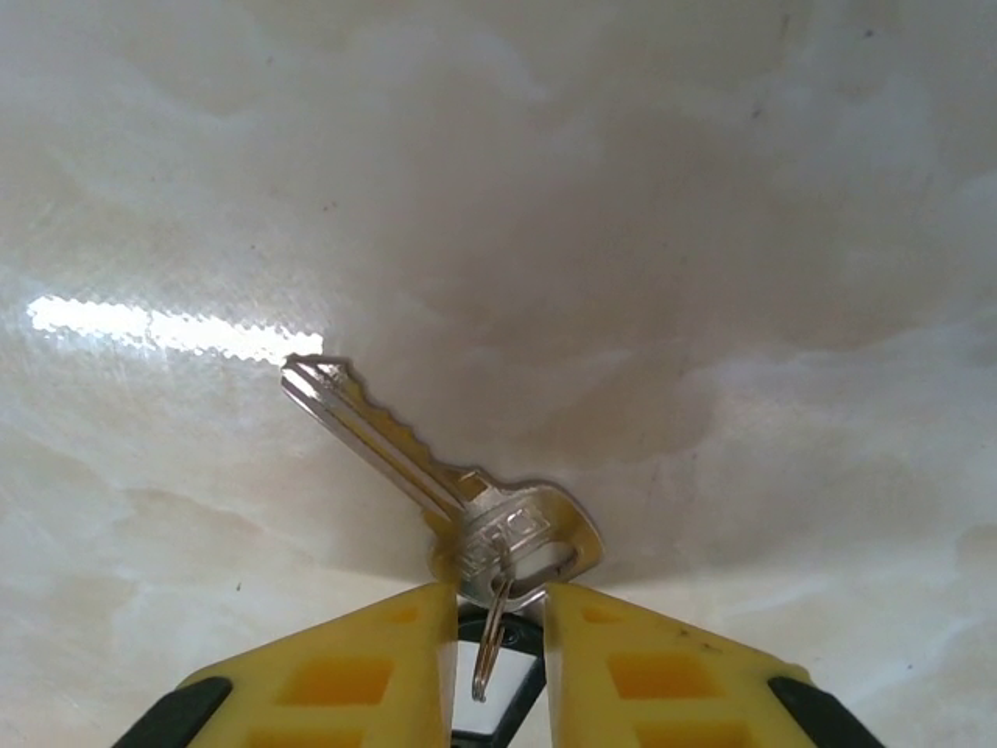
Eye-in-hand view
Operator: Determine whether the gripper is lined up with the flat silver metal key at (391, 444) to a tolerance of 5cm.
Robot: yes
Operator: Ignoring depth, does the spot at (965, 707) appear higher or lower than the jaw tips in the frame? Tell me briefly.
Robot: The spot at (965, 707) is lower in the frame.
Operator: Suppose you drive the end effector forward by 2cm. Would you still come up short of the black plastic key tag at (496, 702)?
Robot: no
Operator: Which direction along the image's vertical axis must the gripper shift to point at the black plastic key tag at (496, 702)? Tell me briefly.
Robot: Down, in its own frame.
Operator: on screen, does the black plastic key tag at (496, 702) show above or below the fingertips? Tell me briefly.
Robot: In the photo, the black plastic key tag at (496, 702) is below the fingertips.
